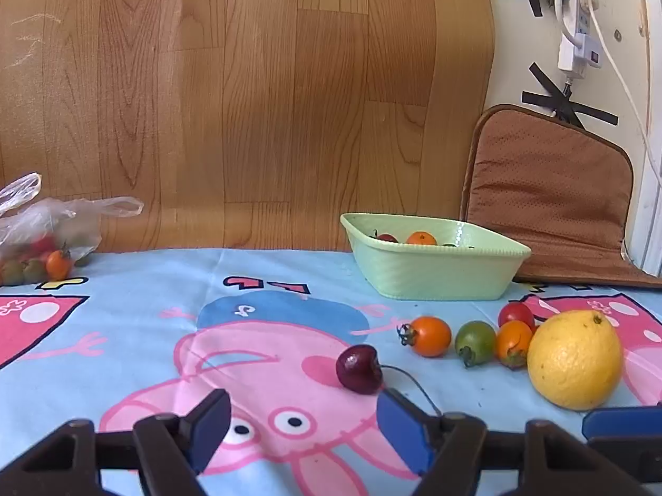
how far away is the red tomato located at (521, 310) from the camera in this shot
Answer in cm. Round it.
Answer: That's 28 cm.
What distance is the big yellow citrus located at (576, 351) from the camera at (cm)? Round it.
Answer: 19 cm.
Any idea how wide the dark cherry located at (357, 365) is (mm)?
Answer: My estimate is 24 mm.
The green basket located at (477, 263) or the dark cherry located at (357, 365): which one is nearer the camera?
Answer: Closer: the dark cherry
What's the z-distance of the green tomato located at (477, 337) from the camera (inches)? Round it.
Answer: It's about 10 in away.
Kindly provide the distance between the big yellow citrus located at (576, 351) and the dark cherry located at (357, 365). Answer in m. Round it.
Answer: Around 0.13 m, point to point.
